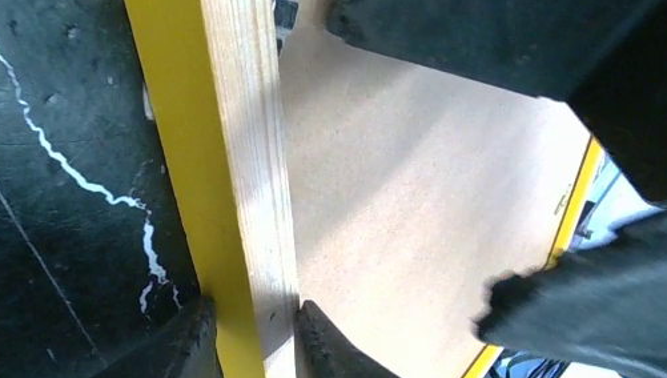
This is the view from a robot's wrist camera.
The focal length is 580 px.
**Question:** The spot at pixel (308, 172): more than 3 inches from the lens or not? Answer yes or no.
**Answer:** Yes

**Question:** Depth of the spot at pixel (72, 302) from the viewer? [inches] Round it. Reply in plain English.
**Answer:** It's 4 inches away.

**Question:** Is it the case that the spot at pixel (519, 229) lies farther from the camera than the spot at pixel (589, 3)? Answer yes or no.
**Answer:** Yes

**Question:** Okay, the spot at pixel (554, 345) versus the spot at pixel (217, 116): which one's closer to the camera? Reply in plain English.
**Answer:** It's the spot at pixel (554, 345).

